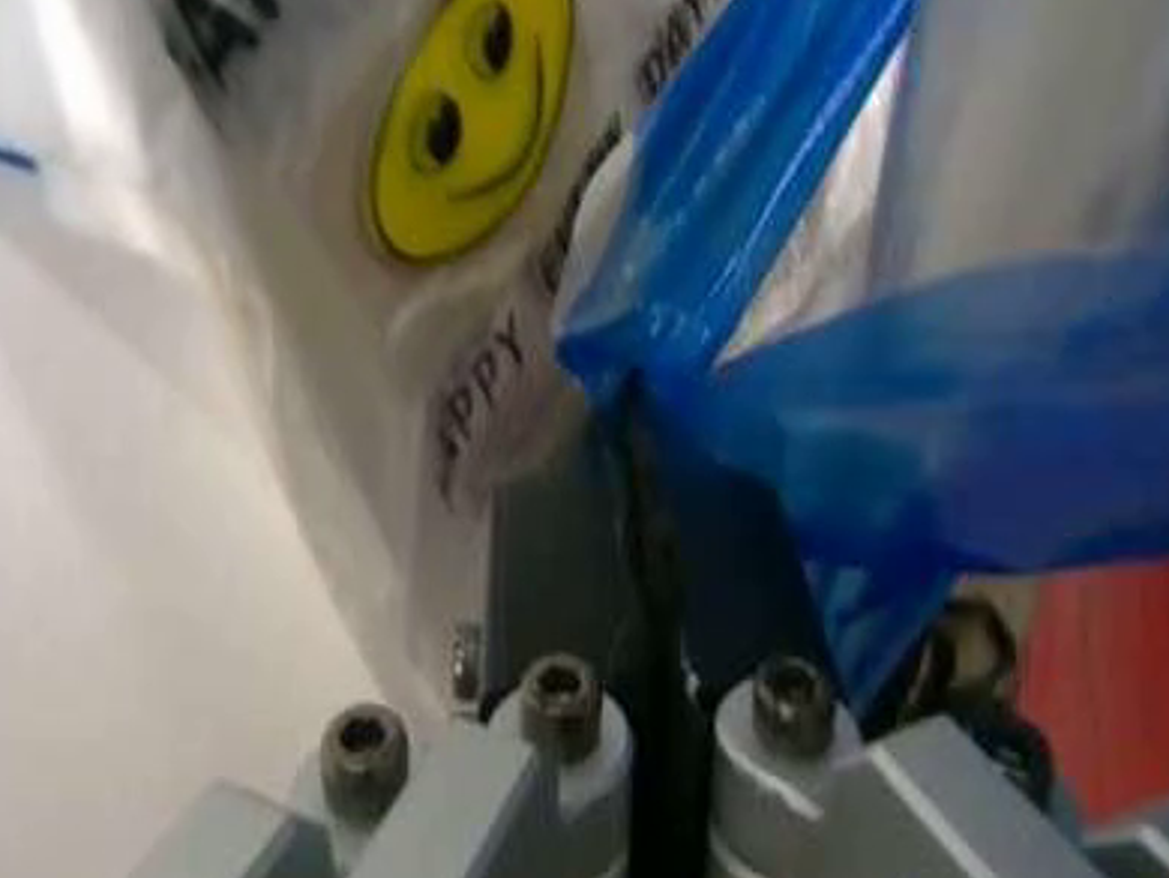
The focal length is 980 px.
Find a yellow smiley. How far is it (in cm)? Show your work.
Pixel: (472, 109)
Opposite edges: (399, 76), (555, 128)
Size in the image = √((555 − 399)² + (128 − 76)²) = 164 px
Physical size ≈ 6.5 cm
Depth = focal length × physical size ÷ size in the image = 980 × 6.5 ÷ 164 = 38.8 cm
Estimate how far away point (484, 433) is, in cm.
38.3
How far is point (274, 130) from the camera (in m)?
0.337
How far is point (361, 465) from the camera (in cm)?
29.9
